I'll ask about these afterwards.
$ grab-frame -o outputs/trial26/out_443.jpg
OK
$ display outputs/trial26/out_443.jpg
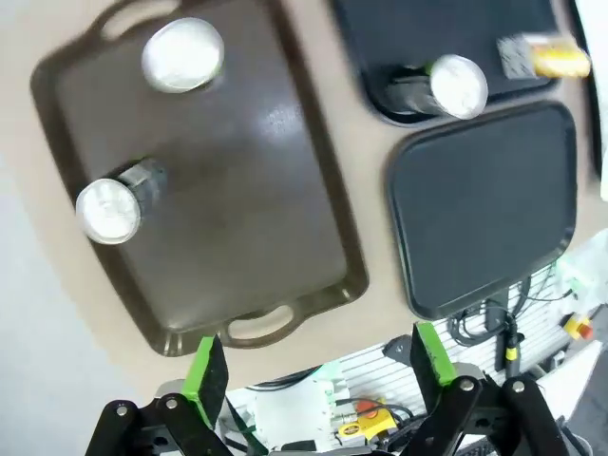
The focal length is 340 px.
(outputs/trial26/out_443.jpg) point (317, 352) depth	0.459 meters
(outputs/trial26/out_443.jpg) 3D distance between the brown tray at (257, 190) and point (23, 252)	0.924 meters
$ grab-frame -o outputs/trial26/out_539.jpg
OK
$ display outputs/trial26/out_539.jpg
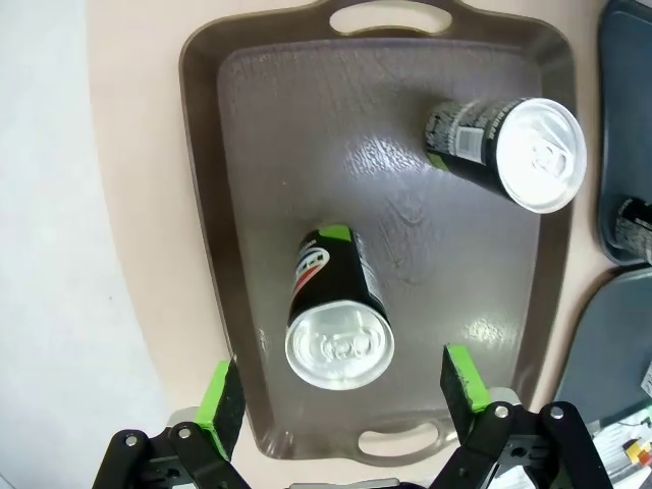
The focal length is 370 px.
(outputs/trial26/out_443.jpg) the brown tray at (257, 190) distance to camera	0.364 meters
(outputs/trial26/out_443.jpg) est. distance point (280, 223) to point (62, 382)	1.243 meters
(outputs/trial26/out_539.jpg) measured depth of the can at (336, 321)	0.165 meters
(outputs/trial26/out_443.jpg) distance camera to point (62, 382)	1.001 meters
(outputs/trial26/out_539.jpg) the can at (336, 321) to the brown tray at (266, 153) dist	0.140 meters
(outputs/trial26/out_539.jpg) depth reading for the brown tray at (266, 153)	0.251 meters
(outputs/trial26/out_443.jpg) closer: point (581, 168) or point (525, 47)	Point (525, 47)
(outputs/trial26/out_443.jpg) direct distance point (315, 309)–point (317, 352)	0.090 meters
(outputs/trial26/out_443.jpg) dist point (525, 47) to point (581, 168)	0.261 meters
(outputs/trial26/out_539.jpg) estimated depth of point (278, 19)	0.202 meters
